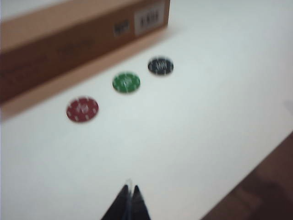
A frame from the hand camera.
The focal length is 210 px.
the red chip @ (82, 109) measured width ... 0.04m
